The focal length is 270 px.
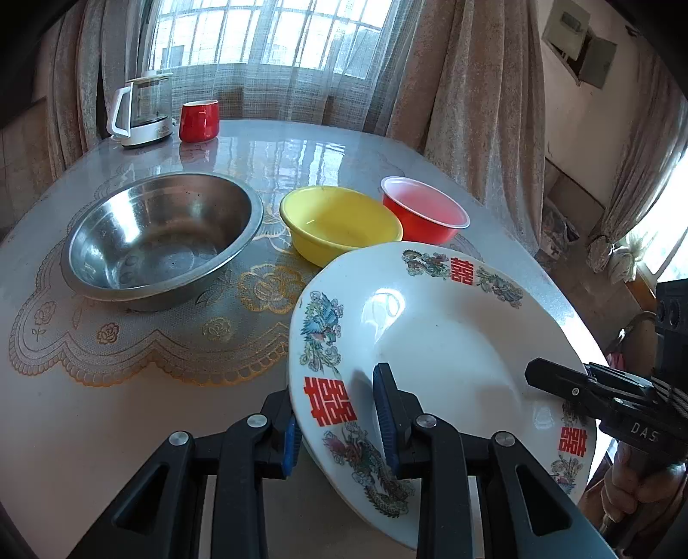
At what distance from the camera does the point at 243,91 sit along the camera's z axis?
0.714m

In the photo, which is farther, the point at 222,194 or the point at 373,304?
the point at 222,194

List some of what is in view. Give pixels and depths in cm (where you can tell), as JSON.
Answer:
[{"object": "red bowl", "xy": [424, 208]}, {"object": "steel bowl", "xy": [159, 236], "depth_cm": 21.1}, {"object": "red mug", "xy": [198, 120], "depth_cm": 37.5}, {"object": "white kettle", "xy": [141, 109]}, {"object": "yellow bowl", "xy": [340, 223], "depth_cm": 28.1}]

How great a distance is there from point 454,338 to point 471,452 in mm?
112

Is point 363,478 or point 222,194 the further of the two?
point 222,194

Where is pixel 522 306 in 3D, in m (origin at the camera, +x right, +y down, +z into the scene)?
(0.140, 0.005, 0.171)

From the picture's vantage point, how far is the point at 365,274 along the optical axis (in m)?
0.157

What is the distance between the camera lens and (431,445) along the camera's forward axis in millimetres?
66

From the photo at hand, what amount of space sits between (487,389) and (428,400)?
47mm

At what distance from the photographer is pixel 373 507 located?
0.066 meters

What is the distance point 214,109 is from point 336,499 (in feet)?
2.041

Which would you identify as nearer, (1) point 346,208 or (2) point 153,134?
(1) point 346,208

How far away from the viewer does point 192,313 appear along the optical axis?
0.574 feet

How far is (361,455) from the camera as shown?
0.086 metres

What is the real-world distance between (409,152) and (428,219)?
585mm

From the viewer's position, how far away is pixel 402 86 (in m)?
0.721

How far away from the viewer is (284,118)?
81.2cm

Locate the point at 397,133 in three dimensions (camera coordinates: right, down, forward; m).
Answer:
(0.213, -0.649, 0.868)
